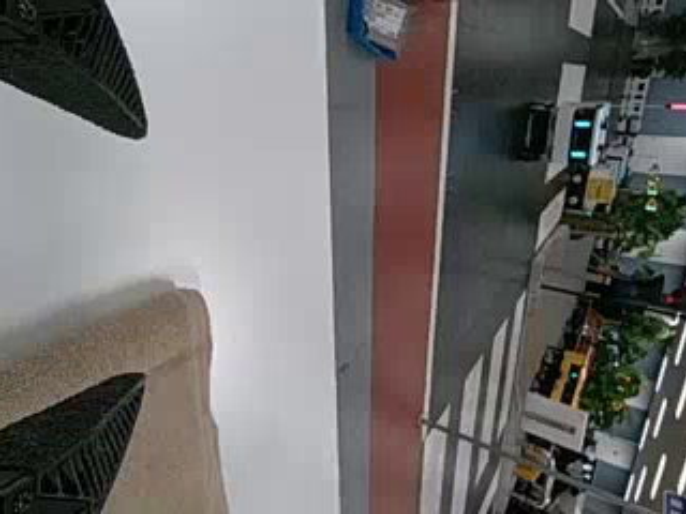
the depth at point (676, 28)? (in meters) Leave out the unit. 11.180
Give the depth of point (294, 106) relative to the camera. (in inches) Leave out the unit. 16.4
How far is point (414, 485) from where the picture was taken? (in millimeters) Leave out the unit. 3601
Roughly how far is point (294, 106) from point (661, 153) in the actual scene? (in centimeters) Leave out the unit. 1389.4
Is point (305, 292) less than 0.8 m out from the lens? Yep
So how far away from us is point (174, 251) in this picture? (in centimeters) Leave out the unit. 33.5
